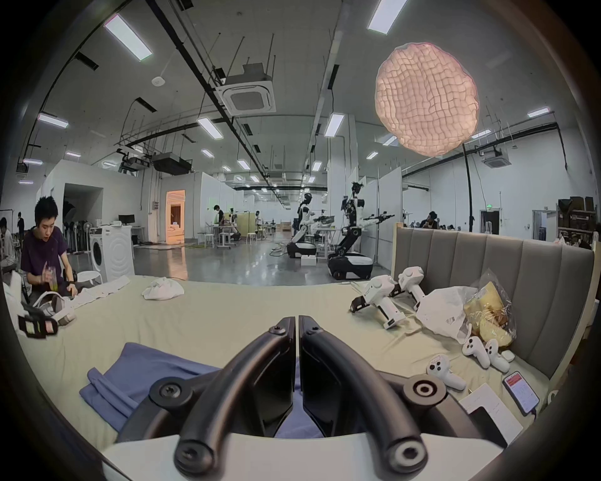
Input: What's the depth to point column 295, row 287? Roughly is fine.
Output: It's roughly 1.01 meters from the lens.
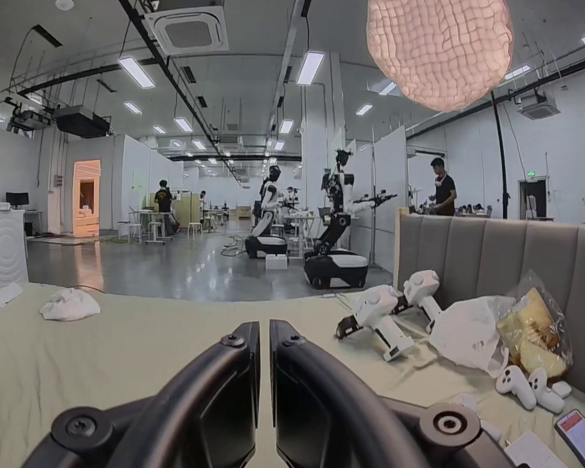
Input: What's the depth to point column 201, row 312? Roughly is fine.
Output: It's roughly 0.89 meters from the lens.
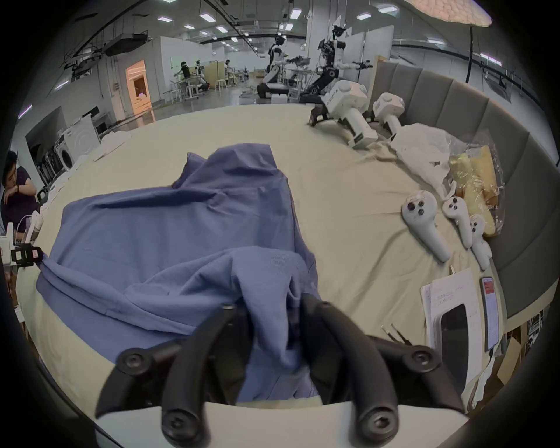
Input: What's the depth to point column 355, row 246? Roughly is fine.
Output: It's roughly 0.21 meters from the lens.
